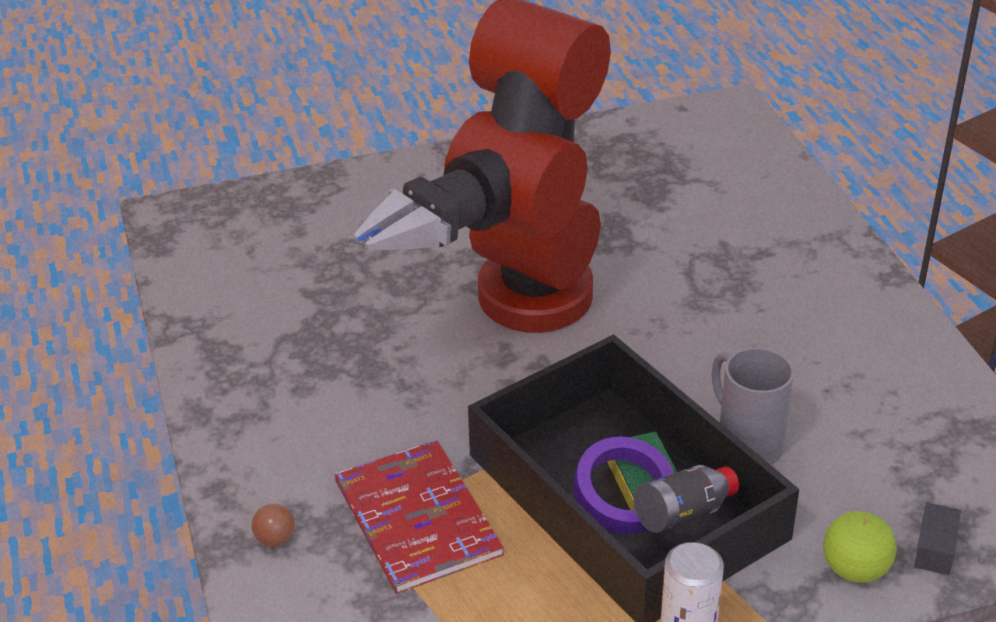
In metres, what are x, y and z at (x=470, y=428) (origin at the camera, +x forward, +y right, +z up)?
(1.705, -0.030, -0.128)

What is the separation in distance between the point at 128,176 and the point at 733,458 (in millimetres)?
2203

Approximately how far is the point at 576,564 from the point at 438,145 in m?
0.796

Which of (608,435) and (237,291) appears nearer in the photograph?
(608,435)

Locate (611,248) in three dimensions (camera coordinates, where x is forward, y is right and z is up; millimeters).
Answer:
(2022, 147, 81)

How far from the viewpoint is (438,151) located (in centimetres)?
220.2

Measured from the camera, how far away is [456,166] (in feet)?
5.470

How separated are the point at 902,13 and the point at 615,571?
2831 millimetres

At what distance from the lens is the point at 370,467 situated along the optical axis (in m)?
1.707

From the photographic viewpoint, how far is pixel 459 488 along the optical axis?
168.0cm

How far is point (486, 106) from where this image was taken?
12.184 ft

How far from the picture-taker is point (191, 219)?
2087 mm

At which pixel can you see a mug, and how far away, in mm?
[755, 407], 1656 mm

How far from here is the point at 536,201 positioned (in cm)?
164.9

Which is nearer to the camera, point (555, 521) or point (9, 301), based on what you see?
point (555, 521)

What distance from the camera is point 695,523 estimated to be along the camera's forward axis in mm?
1647

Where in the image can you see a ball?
(273,525)

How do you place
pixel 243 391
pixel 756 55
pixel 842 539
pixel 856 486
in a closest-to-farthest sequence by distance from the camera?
pixel 842 539 < pixel 856 486 < pixel 243 391 < pixel 756 55

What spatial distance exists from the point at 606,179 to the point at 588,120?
152 mm
